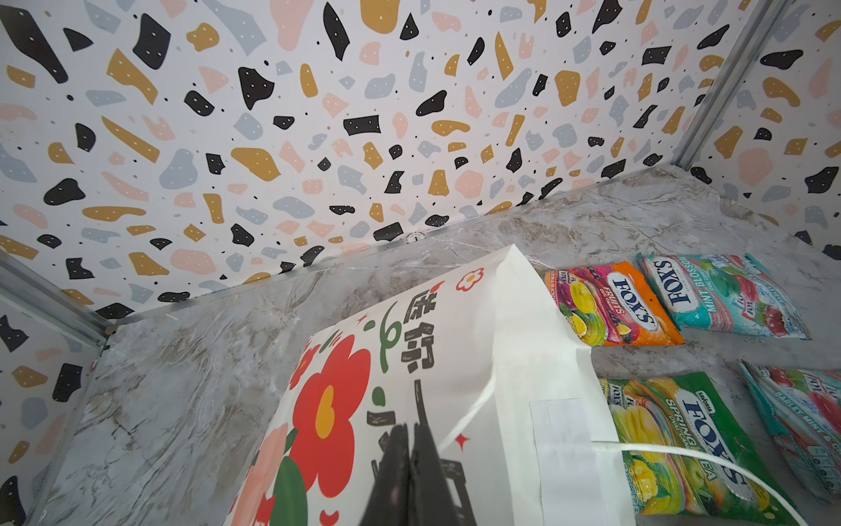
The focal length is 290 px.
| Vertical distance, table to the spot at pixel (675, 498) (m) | 0.028 |
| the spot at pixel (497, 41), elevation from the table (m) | 0.259 |
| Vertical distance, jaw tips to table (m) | 0.272 |
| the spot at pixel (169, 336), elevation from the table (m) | 0.000 |
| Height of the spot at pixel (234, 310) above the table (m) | 0.000 |
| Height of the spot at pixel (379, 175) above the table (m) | 0.116 |
